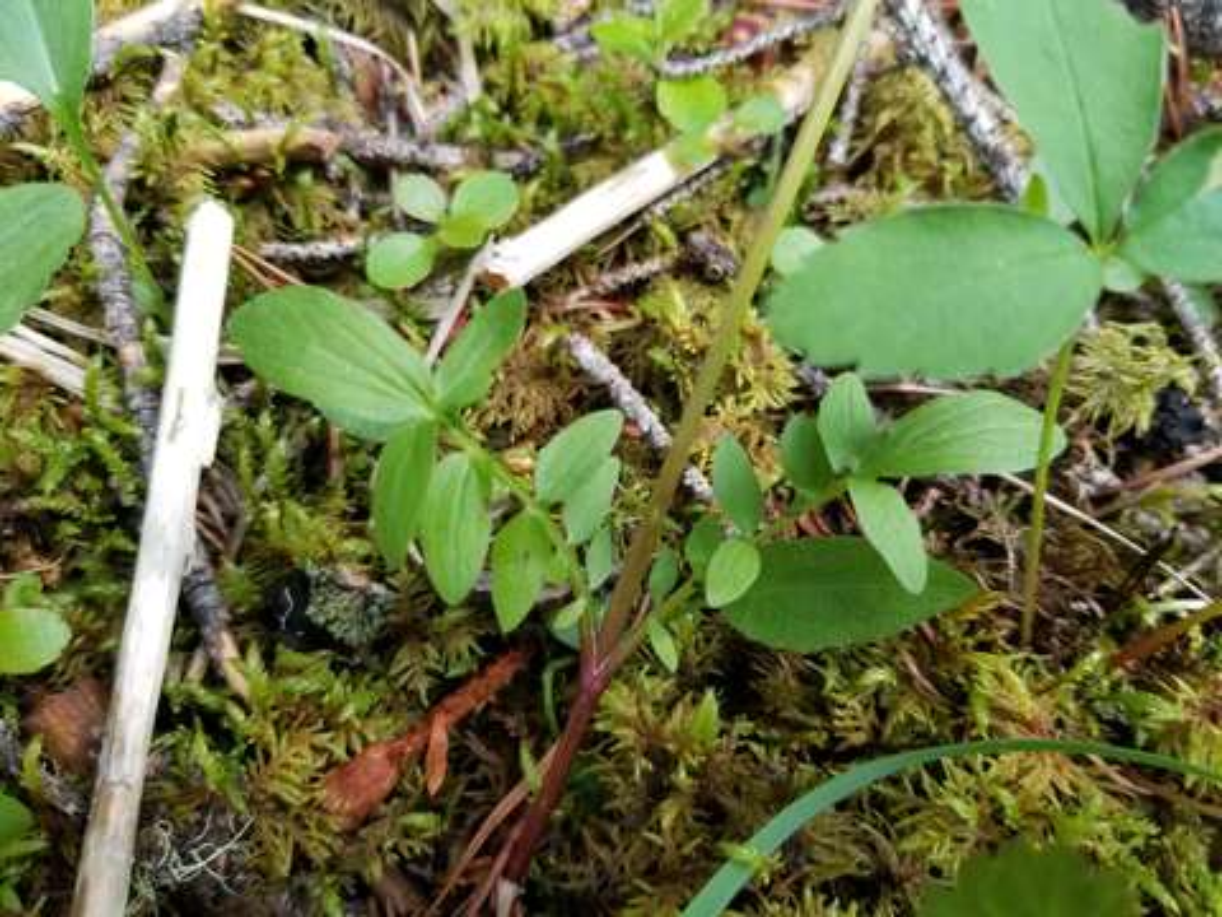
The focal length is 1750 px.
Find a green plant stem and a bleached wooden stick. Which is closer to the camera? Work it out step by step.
Green plant stem: pixel (1042, 490), depth ≈ 25.5 cm
Bleached wooden stick: pixel (619, 197), depth ≈ 30.0 cm
Comparison: 25.5 < 30.0
Answer: green plant stem
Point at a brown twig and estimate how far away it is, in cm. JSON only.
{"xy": [406, 747], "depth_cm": 26.9}
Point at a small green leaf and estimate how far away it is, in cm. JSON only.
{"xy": [940, 294], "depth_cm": 20.4}
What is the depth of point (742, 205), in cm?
31.1
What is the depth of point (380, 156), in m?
0.306
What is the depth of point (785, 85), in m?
0.314
